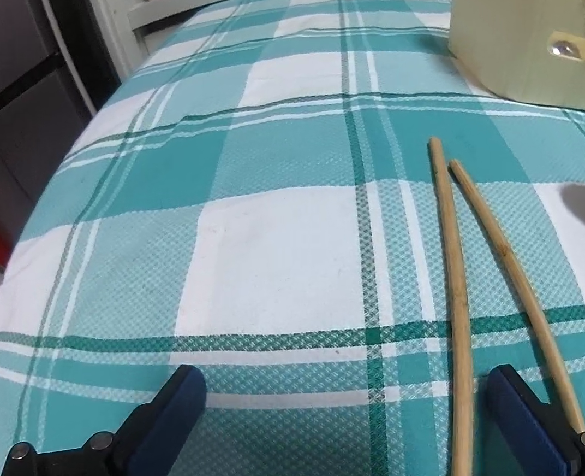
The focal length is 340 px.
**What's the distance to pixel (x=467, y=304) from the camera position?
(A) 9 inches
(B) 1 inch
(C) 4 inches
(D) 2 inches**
(C)

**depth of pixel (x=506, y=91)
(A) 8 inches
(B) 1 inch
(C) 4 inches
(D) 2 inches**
(A)

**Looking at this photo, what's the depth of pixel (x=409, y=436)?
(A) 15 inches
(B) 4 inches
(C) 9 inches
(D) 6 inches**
(B)

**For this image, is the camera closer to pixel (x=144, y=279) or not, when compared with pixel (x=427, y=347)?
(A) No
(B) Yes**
(A)

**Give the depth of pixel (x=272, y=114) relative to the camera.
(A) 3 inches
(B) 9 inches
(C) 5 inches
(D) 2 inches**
(B)

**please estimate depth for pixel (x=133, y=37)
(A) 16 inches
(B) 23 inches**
(B)

